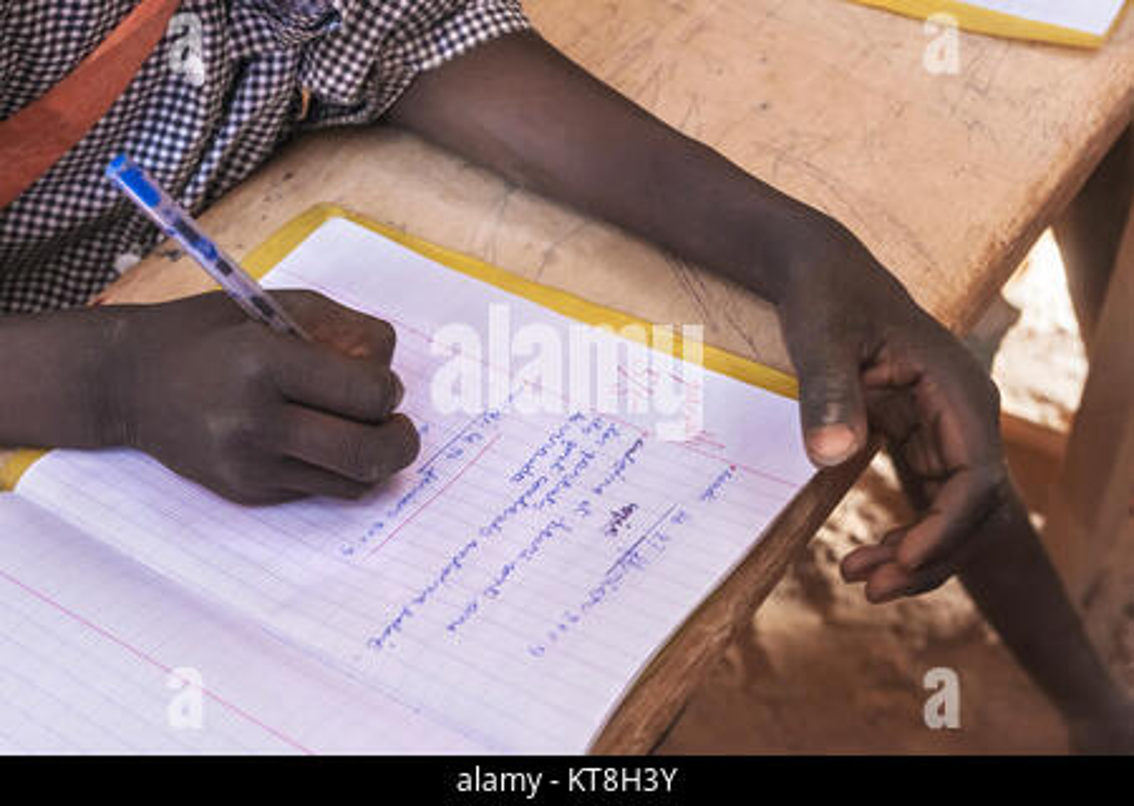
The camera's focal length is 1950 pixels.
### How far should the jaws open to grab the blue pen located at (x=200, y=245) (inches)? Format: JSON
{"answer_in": 0.4}

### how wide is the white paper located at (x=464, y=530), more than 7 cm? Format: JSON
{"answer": true}

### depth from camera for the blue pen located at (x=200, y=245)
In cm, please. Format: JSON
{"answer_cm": 69.9}

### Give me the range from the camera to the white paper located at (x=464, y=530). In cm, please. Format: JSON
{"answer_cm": 70.3}

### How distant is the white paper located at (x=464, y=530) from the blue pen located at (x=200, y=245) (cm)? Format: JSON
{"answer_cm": 14.0}

